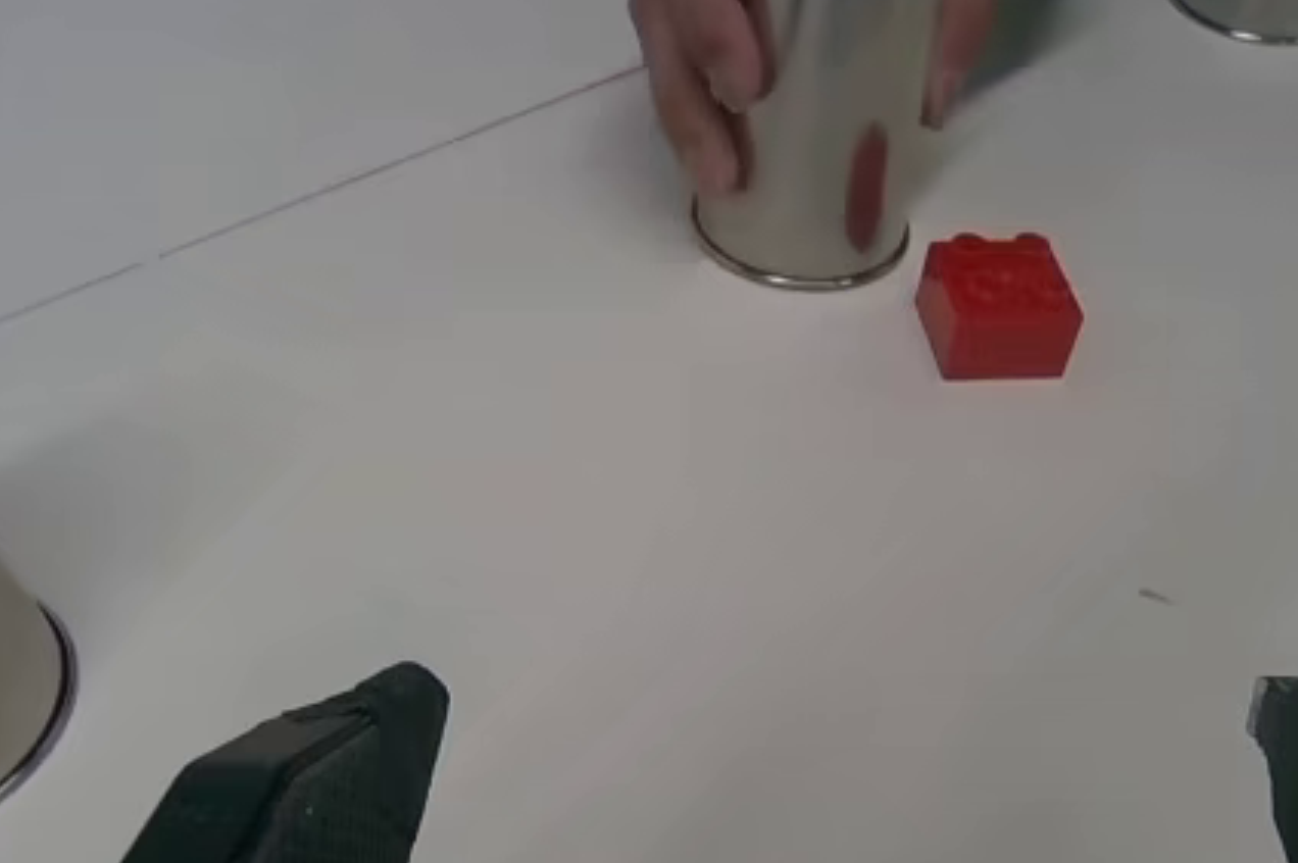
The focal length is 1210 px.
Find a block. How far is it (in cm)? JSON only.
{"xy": [999, 304], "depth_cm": 29.1}
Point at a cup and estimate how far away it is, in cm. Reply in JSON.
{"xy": [821, 84], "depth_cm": 29.1}
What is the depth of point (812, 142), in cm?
30.2
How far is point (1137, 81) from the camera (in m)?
0.41
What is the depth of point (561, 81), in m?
0.37
